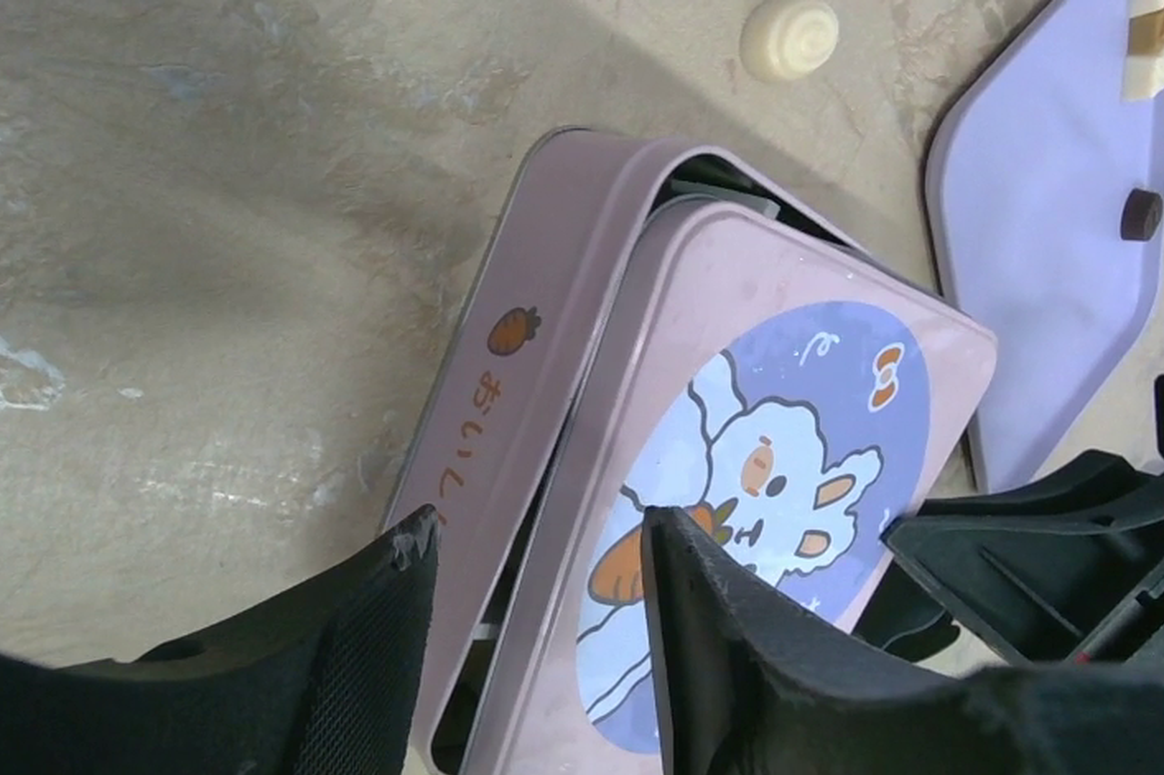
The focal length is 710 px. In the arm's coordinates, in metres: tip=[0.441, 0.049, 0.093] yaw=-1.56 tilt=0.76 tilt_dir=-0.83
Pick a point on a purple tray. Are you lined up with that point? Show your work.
Purple tray: pixel (1046, 148)
Going straight down, the gripper lands at: (475, 459)
Offset right in the picture ≈ 0.351 m
Offset up in the picture ≈ 0.075 m
Picture right, in the arm's axes = (cos(yaw), sin(yaw)) = (cos(-1.56), sin(-1.56)) = (0.011, -1.000)
Picture up, in the arm's axes = (-sin(yaw), cos(yaw)) = (1.000, 0.011)
Move = offset right * picture right + offset up * picture up = 0.351 * (0.011, -1.000) + 0.075 * (1.000, 0.011) = (0.079, -0.350) m
New position = tip + move = (0.441, 0.049) + (0.079, -0.350) = (0.520, -0.301) m
Length of the move = sqrt(0.079^2 + (-0.350)^2) = 0.359 m
Lined up (within 0.02 m)? 0.359 >= 0.02, so no
